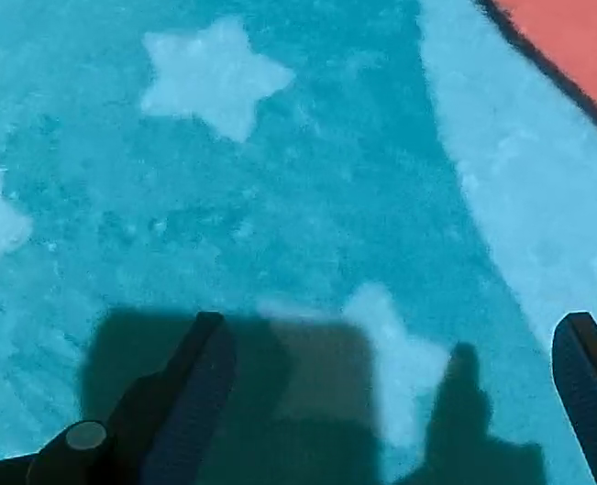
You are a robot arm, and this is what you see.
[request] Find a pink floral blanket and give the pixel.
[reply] I can't tell, because I don't see any pink floral blanket.
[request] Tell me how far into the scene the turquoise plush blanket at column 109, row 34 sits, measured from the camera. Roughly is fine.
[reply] 0.21 meters.
